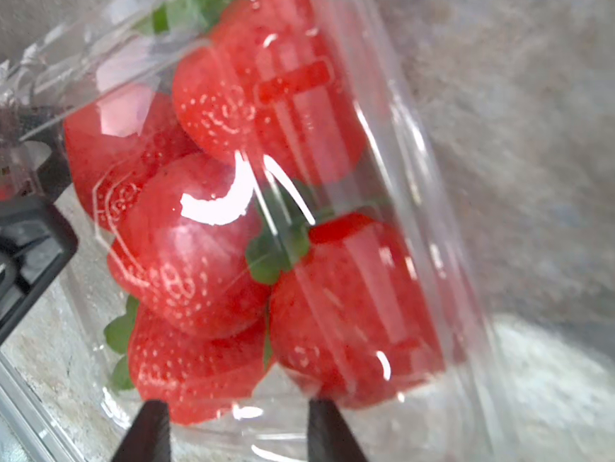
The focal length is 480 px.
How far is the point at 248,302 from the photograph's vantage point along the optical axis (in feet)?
0.364

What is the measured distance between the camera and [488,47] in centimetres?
9.4

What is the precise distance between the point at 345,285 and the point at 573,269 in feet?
0.148

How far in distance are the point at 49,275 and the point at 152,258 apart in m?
0.025

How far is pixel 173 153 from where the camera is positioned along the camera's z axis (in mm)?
113

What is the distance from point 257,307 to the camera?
11.3 cm

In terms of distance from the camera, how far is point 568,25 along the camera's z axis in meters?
0.086

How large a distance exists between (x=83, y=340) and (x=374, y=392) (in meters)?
0.186

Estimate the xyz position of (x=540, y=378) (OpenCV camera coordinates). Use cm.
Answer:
(4.9, 2.8, 11.7)

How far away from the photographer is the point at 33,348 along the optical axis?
28.0 centimetres

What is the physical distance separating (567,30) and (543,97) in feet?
0.039

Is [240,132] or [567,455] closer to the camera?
[240,132]

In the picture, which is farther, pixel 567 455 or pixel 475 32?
pixel 567 455

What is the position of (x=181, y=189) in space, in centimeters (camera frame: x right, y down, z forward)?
(-2.9, -0.9, 10.5)

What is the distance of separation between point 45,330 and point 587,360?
0.255 m

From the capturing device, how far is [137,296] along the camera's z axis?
0.383ft

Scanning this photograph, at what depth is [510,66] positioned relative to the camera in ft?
0.307

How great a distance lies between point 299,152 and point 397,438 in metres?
0.089

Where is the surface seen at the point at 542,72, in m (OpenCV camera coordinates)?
(0.043, -0.028, 0.092)

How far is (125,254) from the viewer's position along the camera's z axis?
113mm
